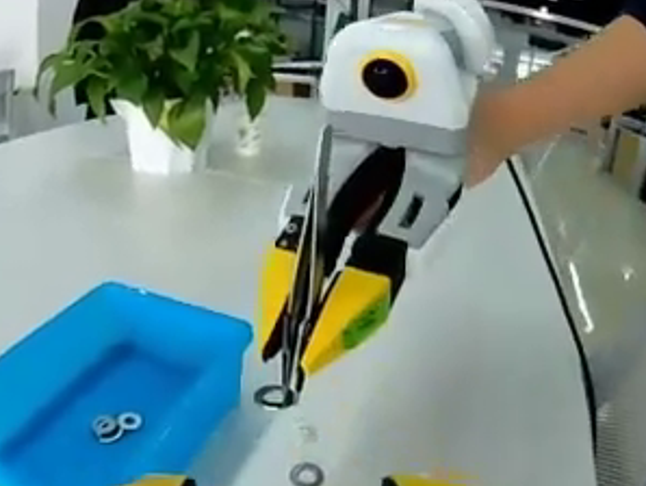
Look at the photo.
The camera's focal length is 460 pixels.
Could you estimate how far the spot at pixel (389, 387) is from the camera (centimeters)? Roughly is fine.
~31 centimeters
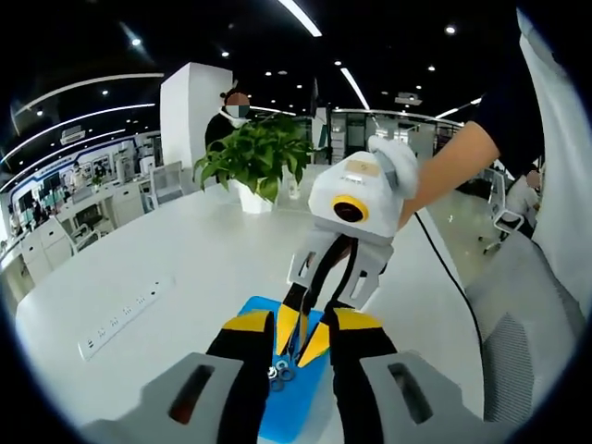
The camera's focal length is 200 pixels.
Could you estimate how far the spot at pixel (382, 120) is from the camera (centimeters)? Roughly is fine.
~481 centimeters
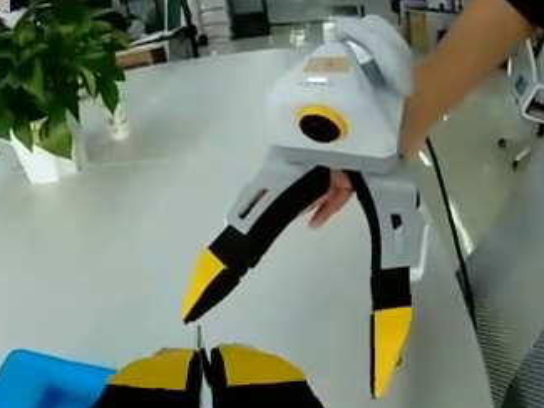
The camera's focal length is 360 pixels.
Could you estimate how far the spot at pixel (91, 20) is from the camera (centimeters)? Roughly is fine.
~46 centimeters
